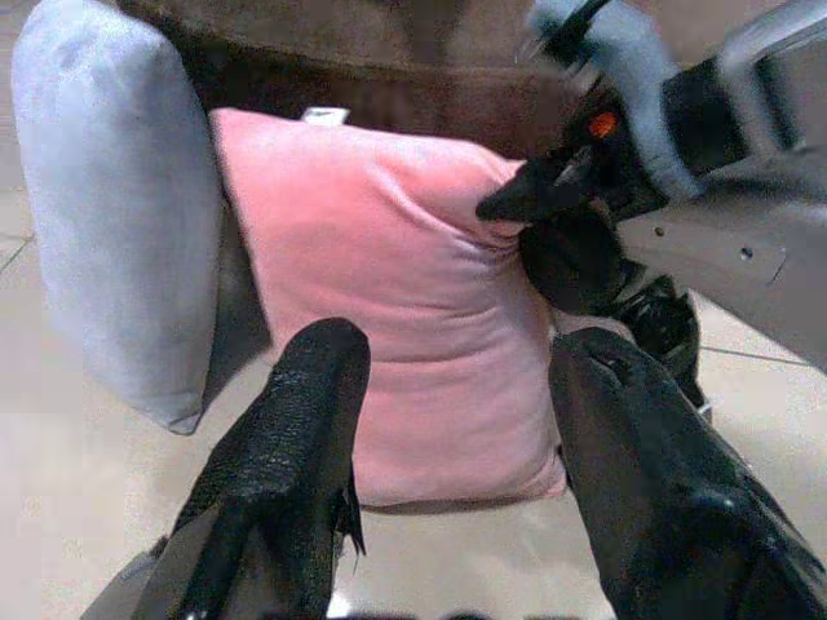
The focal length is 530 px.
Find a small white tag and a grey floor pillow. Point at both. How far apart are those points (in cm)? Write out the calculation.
Small white tag: pixel (328, 116), depth ≈ 43.0 cm
Grey floor pillow: pixel (116, 149), depth ≈ 41.1 cm
Gap across the image ≈ 16.6 cm
Depth gap = 43.0 - 41.1 = 1.9 cm
Straight-line distance = √(gap across the image² + depth gap²) = √(16.6² + 1.9²) = 16.7 cm
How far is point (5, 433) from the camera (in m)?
0.626
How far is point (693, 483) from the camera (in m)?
0.060
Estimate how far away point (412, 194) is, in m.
0.368
